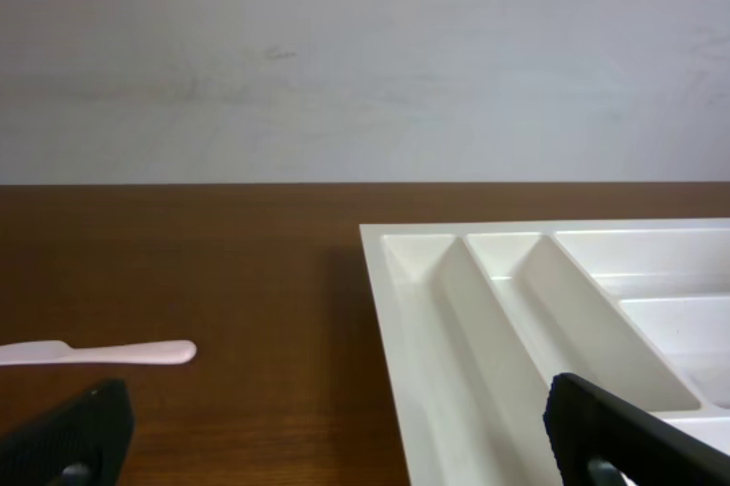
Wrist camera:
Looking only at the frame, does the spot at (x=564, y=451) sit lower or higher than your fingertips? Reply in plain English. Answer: The spot at (x=564, y=451) is lower in the frame.
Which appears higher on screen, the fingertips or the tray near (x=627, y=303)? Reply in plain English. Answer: The tray near (x=627, y=303) is higher in the 2D image.
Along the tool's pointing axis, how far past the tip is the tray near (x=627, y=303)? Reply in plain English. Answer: 8.2 inches more.
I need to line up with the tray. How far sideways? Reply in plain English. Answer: That's 8.6 inches right.
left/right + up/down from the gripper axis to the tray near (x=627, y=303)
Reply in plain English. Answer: Shift 8.6 inches right and 4.5 inches down.
